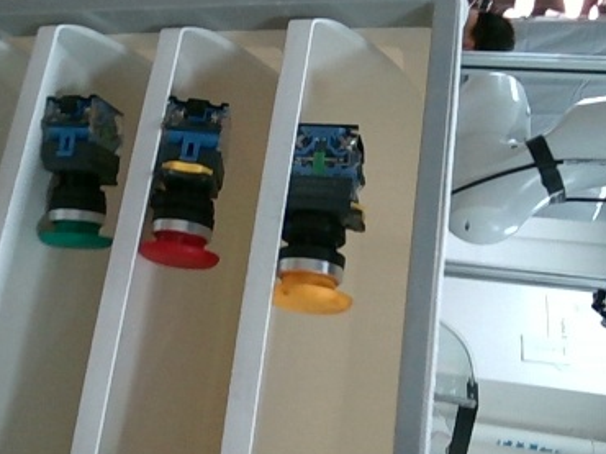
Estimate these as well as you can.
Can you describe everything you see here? Three push buttons with green, red and orange mushroom-shaped caps sit in separate channels, each with a dark and blue body behind its cap. To the right, beyond a grey frame, there is a white robot-like arm with a black strap and cable. Part of someone's dark-haired head shows near the top right.
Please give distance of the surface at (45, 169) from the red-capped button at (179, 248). about 3.7 inches
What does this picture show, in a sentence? It shows a row of industrial-style push buttons in different colours, lined up in divided channels beside white machinery.
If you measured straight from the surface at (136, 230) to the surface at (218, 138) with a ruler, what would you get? about 2.2 inches
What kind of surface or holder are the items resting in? They sit in slanted channels with beige bottoms and pale grey dividers.
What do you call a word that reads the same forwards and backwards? A palindrome
